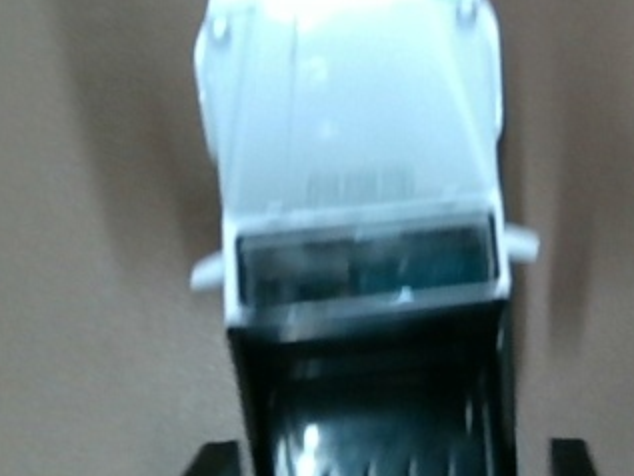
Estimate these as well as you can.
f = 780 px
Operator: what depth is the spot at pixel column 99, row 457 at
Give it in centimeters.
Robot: 19.0 cm
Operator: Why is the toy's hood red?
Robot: It isn't red; it's white.
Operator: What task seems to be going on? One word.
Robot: Grasping
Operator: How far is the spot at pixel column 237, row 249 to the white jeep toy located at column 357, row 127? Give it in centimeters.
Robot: 2.9 cm
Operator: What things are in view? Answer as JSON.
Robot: ["toy vehicle", "brown surface", "gripper fingertips"]
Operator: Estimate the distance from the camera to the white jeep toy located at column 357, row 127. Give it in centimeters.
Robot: 12.8 cm
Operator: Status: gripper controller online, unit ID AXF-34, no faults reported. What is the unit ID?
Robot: The unit ID is AXF-34.
